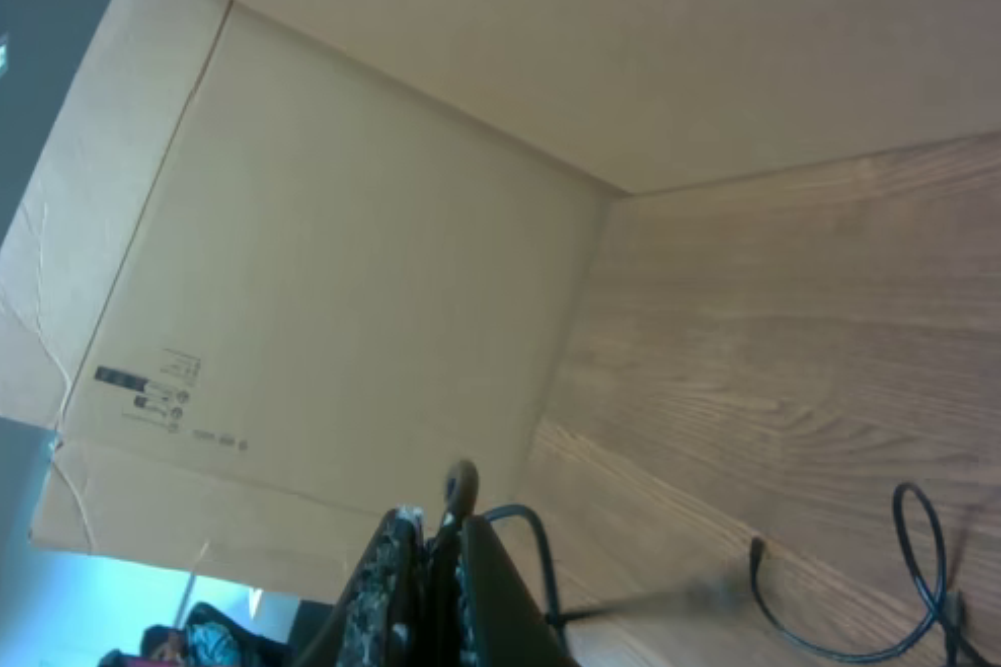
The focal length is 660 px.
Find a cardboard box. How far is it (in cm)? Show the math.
Location: (323, 309)
Edges: (18, 219), (527, 445)
Apparent span = sqrt((527 - 18)^2 + (445 - 219)^2) = 557 px
Actual span ≈ 80.1 cm
Distance from the camera = focal length * actual span / apparent span = 660 * 80.1 / 557 = 94.9 cm
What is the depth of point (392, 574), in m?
0.073
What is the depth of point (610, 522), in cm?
81.9
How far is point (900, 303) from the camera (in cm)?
55.4
